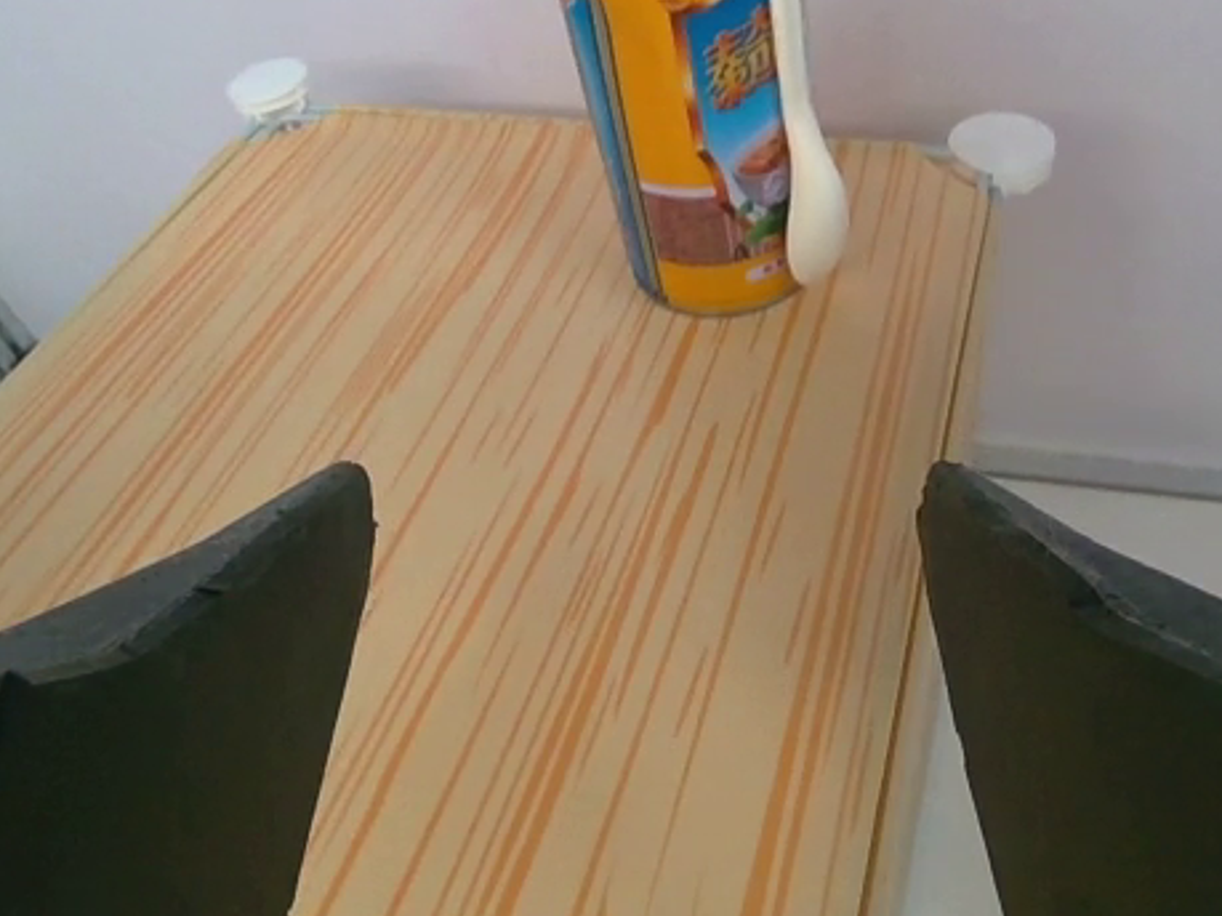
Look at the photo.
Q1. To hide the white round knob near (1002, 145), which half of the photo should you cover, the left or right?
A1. right

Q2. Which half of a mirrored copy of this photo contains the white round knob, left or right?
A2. left

